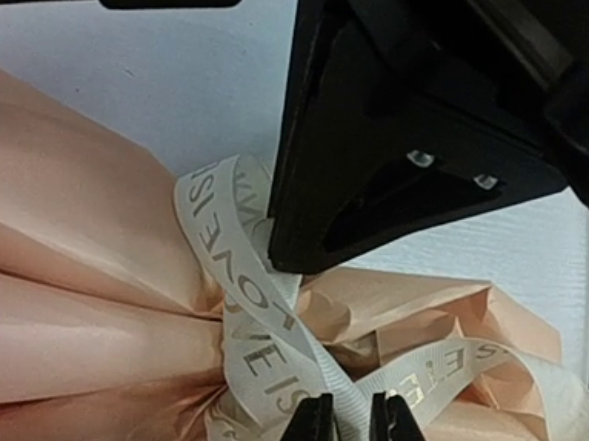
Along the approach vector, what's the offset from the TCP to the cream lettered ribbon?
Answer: 2.1 centimetres
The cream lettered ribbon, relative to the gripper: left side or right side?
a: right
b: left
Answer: b
